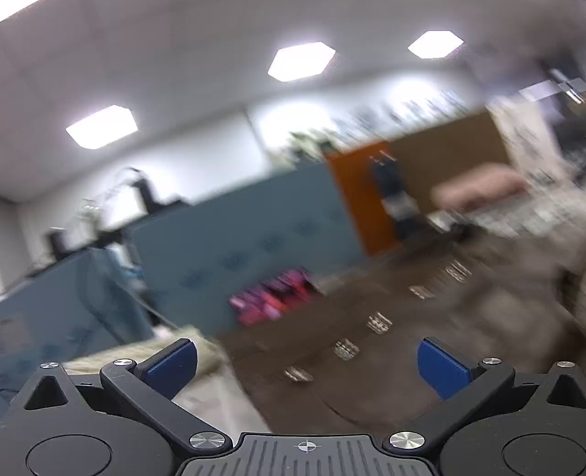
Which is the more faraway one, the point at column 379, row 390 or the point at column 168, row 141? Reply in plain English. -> The point at column 168, row 141 is more distant.
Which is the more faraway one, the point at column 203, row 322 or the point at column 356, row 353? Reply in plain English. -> The point at column 203, row 322 is more distant.
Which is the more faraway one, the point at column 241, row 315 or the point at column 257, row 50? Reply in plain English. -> The point at column 257, row 50 is more distant.
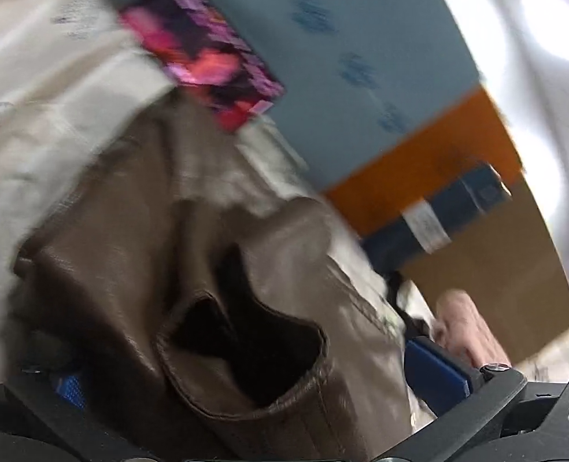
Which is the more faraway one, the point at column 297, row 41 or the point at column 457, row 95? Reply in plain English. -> The point at column 457, row 95 is more distant.
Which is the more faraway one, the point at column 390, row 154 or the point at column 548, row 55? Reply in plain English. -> The point at column 548, row 55 is more distant.
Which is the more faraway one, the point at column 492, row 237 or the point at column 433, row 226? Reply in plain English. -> The point at column 492, row 237 is more distant.
